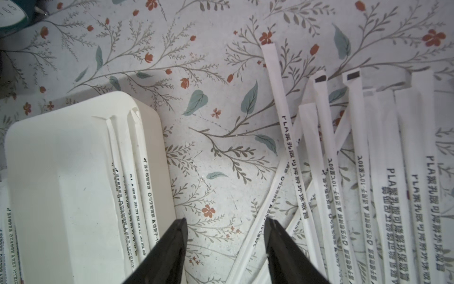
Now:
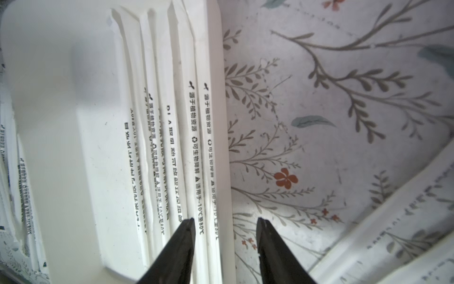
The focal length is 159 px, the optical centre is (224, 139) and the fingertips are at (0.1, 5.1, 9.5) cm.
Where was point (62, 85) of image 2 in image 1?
[48, 164]
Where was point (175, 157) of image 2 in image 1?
[137, 208]
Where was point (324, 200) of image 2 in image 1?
[230, 221]
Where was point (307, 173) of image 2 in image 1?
[219, 205]
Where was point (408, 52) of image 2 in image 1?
[251, 138]
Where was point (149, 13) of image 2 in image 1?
[111, 118]
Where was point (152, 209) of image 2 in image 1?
[122, 249]
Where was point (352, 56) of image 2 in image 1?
[229, 140]
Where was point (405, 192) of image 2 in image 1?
[263, 209]
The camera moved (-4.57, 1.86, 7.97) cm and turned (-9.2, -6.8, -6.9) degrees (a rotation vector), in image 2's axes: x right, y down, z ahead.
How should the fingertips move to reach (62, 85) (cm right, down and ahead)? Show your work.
Same point in image 1: (48, 164)
Lens distortion: small, but non-square pixels can throw off triangulation
Estimated depth ≈ 15.6 cm
Right of the camera ≈ -16.0 cm
Down from the camera ≈ -5.0 cm
From the fingertips = (right, down, depth) − fingertips = (-16.0, -5.0, 15.6) − (0.1, 5.1, 9.5) = (-16.1, -10.1, 6.1) cm
Between the fingers? no
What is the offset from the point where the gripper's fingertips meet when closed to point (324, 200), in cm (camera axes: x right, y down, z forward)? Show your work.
Same point in image 1: (230, 221)
Lens distortion: small
Corrected for the turn = (230, 221) rotated by (9.2, 6.8, 6.9) degrees = (240, 193)
Parallax in x = 240 − 324 = -84 px
Pixels from centre = 240 − 224 = 16 px
Depth = (focal length × move right − pixels from centre × move ahead) ÷ parallax = (159 × (-4.57) − 16 × 7.97) ÷ (-84) = (-726.63 − 127.52) ÷ (-84) = -854.15 ÷ (-84) = 10.2 cm
Right of the camera ≈ 6.4 cm
Down from the camera ≈ 3.6 cm
From the fingertips = (right, down, depth) − fingertips = (6.4, 3.6, 10.2) − (0.1, 5.1, 9.5) = (6.3, -1.5, 0.7) cm
Between the fingers? no
